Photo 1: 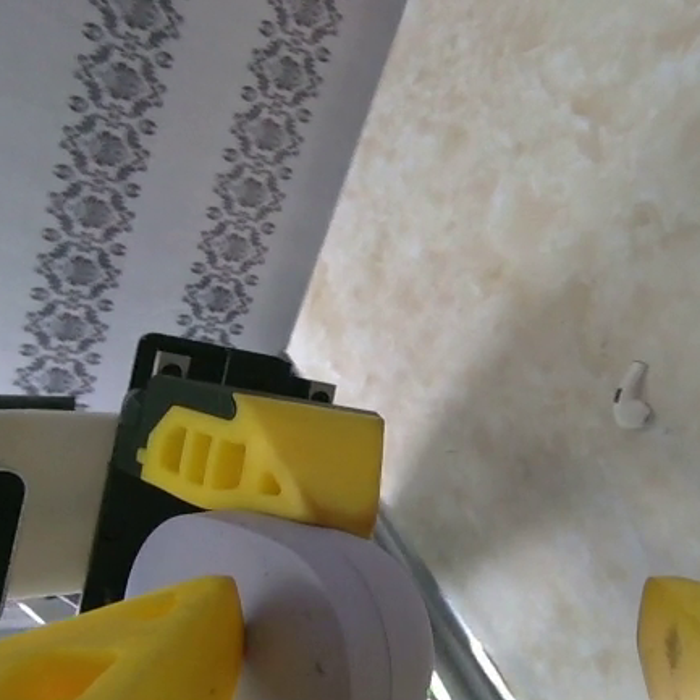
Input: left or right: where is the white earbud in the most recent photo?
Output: right
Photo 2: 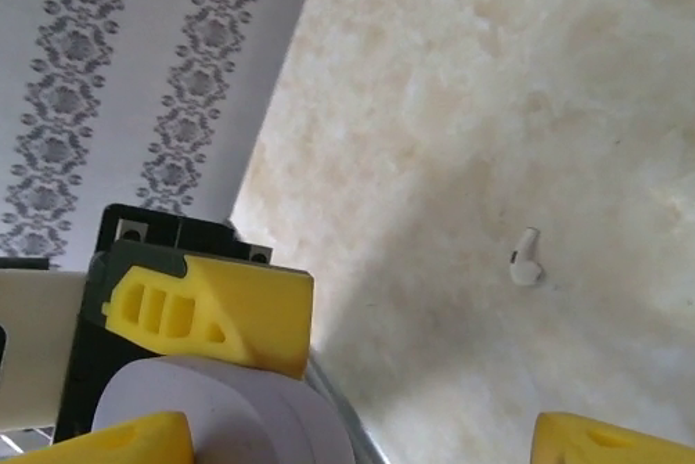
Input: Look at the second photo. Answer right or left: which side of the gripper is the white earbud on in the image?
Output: right
